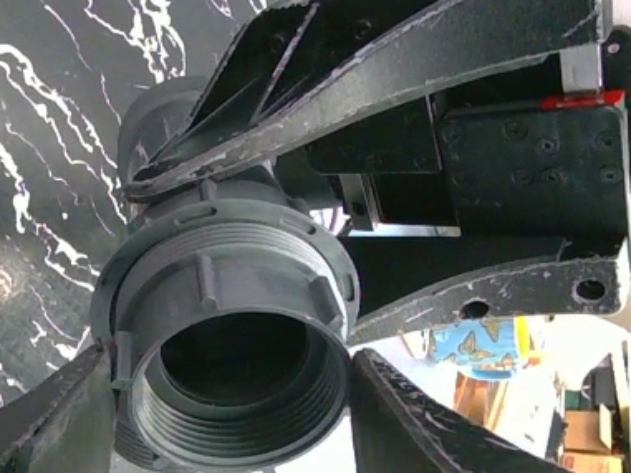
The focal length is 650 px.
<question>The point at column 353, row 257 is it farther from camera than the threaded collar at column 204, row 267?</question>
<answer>Yes.</answer>
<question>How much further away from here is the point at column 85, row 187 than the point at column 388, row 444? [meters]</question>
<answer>0.262</answer>
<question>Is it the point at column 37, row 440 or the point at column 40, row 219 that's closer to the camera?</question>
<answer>point at column 37, row 440</answer>
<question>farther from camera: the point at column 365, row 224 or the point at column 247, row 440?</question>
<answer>point at column 365, row 224</answer>
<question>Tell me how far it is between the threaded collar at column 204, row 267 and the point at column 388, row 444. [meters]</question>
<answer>0.053</answer>
